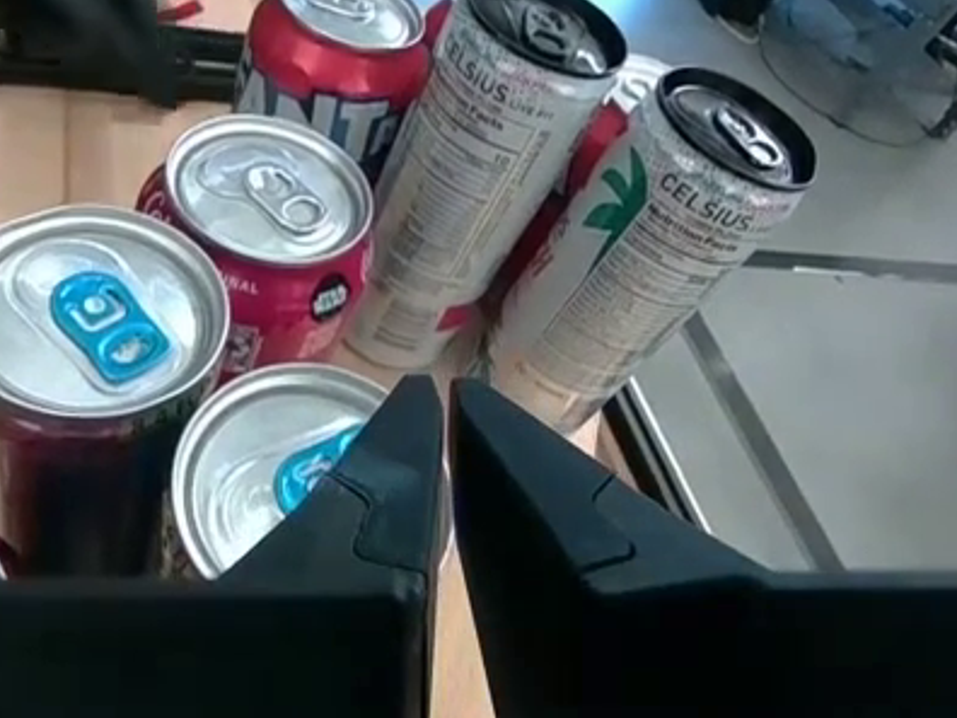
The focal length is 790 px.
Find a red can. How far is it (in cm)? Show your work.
Pixel: (257, 184)
Edges: (216, 118), (328, 352)
Apparent size = √((328 - 216)² + (352 - 118)²) = 259 px
Actual size ≈ 7.0 cm
Distance = focal length × actual size / apparent size = 790 × 7.0 / 259 = 21.4 cm
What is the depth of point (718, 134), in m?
0.232
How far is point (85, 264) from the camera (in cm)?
15.7
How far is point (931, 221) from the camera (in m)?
2.660
